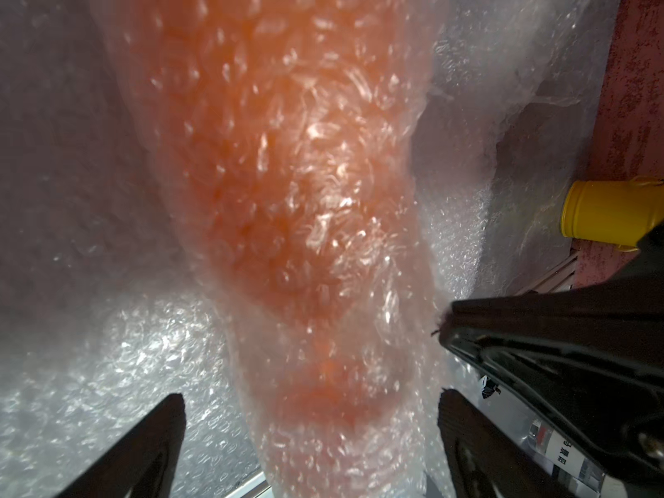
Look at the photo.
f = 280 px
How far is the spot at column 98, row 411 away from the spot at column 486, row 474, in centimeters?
14.0 cm
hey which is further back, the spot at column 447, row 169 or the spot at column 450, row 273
the spot at column 450, row 273
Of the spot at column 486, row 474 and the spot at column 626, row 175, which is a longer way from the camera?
the spot at column 626, row 175
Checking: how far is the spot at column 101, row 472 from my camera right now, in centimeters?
6.0 cm
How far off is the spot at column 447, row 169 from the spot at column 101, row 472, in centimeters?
25.6 cm
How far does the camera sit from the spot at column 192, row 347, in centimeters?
12.9 cm
